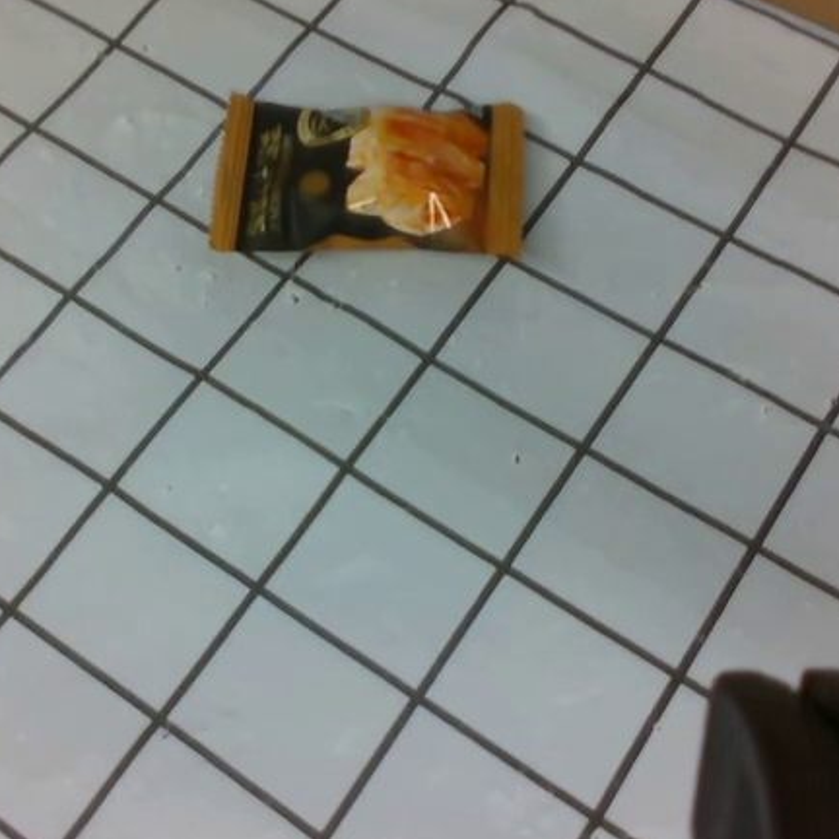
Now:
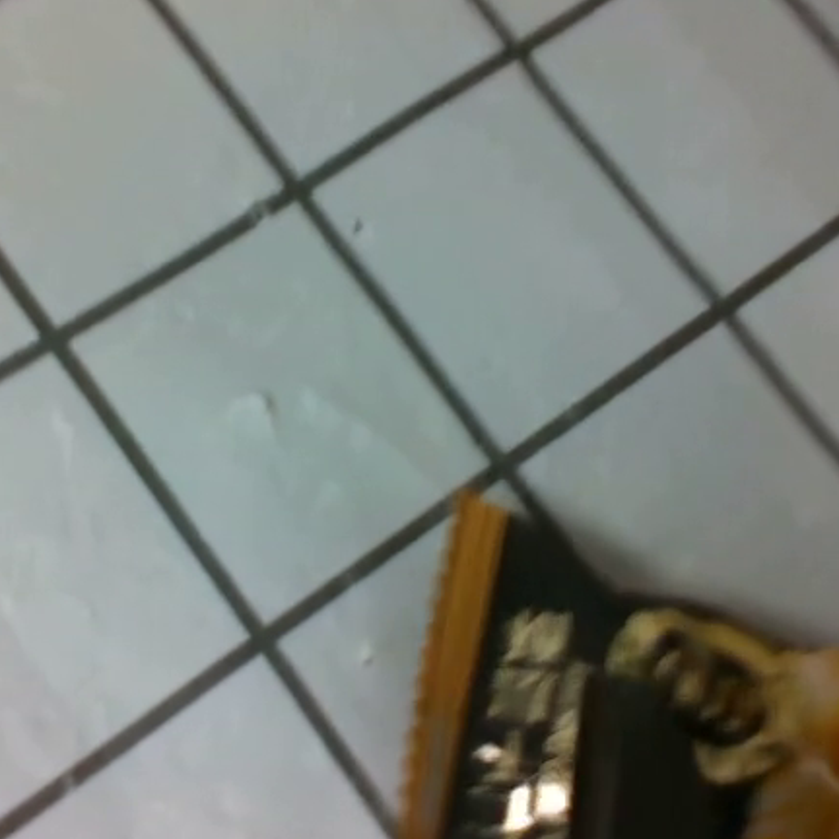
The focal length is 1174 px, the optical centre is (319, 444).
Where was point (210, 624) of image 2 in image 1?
[133, 204]
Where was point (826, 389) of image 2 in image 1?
[373, 37]
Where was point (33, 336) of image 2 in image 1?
[22, 127]
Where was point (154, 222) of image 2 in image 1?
[58, 70]
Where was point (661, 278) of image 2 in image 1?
[287, 19]
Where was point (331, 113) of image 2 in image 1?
[121, 5]
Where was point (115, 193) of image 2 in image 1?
[38, 65]
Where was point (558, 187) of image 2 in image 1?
[230, 0]
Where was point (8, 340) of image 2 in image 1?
[12, 132]
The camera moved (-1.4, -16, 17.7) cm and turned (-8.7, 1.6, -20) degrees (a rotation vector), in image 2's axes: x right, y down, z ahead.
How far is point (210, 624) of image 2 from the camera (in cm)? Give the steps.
Same point in image 1: (133, 204)
Lens distortion: small
Corrected for the turn = (133, 204) rotated by (8.7, -1.6, 20) degrees = (220, -46)
Disparity in y = -46 - 624 = -670 px
Pixels from centre = -46 - 444 = -490 px
Depth = (focal length * move down - pixels from centre * move ahead) / disparity = (1174 * (-16) - (-490) * 17.7) / (-670) = (-18784 - (-8673)) / (-670) = -10111 / (-670) = 15.1 cm
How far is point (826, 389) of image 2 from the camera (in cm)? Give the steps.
Same point in image 1: (373, 37)
Lens distortion: small
Corrected for the turn = (373, 37) rotated by (8.7, -1.6, 20) degrees = (520, -129)
Disparity in y = -129 - 389 = -518 px
Pixels from centre = -129 - 444 = -573 px
Depth = (focal length * move down - pixels from centre * move ahead) / disparity = (1174 * (-16) - (-573) * 17.7) / (-518) = (-18784 - (-10142.1)) / (-518) = -8641.9 / (-518) = 16.7 cm
